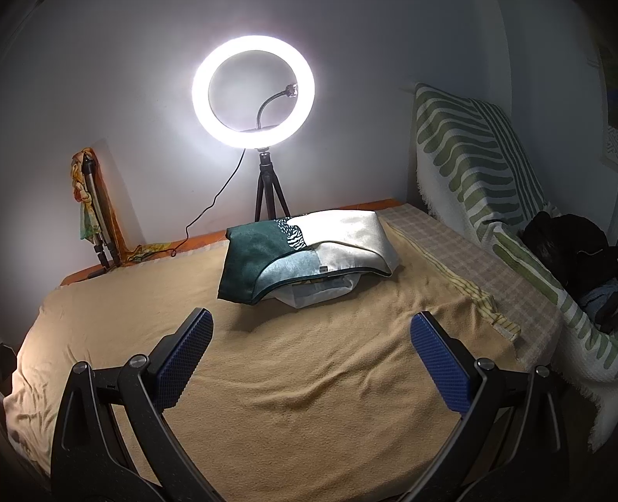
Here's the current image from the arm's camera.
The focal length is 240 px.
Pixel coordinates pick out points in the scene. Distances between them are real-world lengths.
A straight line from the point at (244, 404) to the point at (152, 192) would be 52.5 centimeters long.
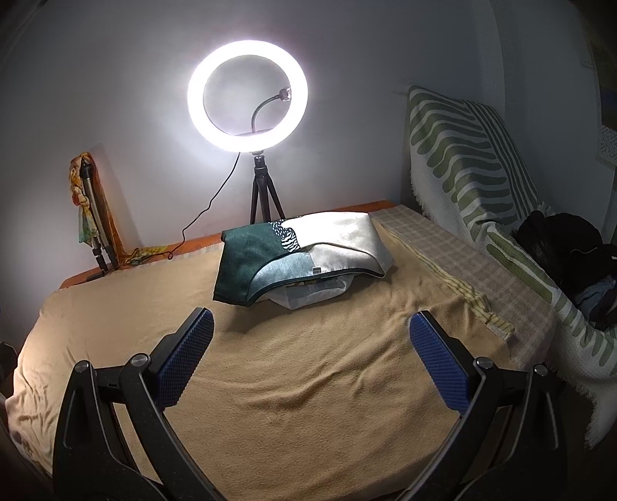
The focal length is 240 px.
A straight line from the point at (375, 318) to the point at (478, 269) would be 25.6 centimeters long.
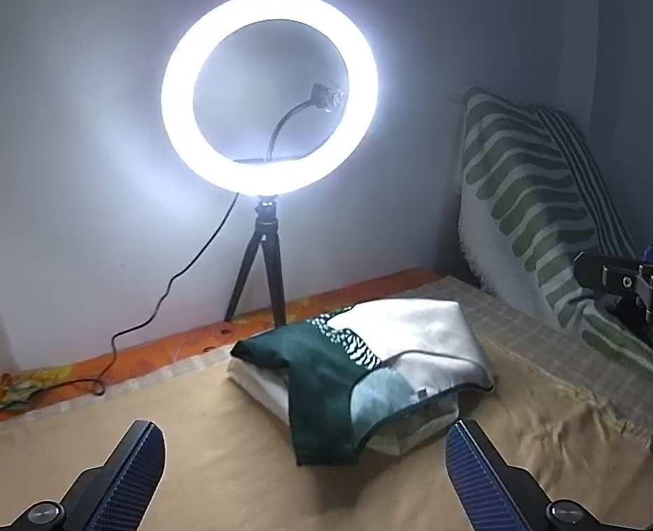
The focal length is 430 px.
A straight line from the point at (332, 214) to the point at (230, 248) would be 18.8 centimeters long.
